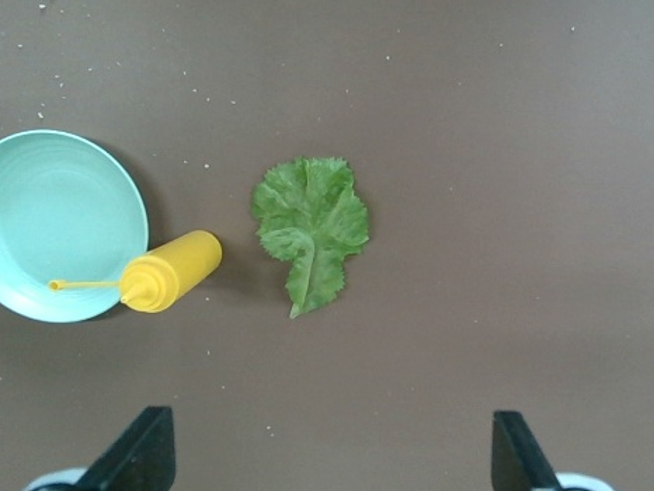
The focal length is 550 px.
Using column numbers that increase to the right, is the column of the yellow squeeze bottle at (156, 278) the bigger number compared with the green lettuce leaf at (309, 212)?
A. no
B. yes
A. no
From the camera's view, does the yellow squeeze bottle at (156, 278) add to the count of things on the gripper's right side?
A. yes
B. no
B. no
